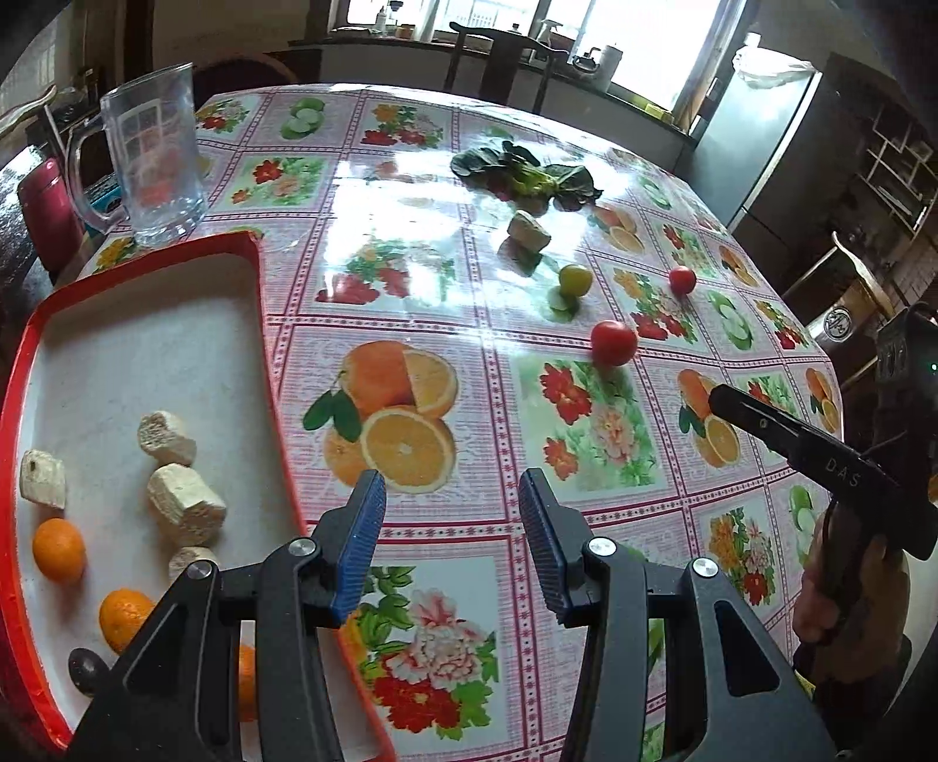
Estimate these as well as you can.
Question: Suppose a light puff of air blows the pale chunk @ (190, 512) slightly toward the camera's right. Do the pale chunk and the orange fruit @ (411, 448) end up closer together or further apart?
Answer: closer together

Question: If a caption for this image read 'the pale chunk is on the right, the orange fruit @ (411, 448) is on the left', would the caption contain an error?
Answer: yes

Question: If a ripple spread out evenly in all directions from the camera, which object would it pass second, the pale chunk or the orange fruit @ (411, 448)?
Answer: the orange fruit

